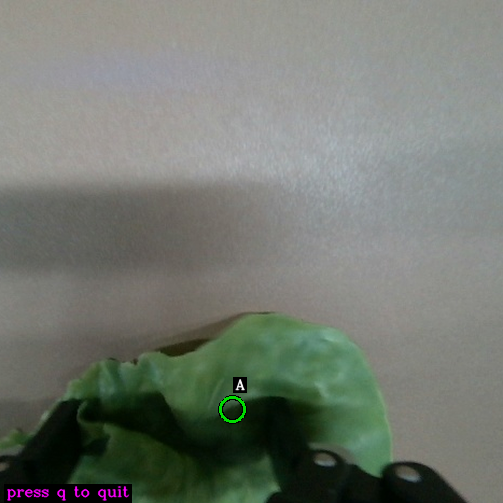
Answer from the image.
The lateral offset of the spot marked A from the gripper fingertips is 20 millimetres right.
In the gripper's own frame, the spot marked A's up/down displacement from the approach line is 19 millimetres up.
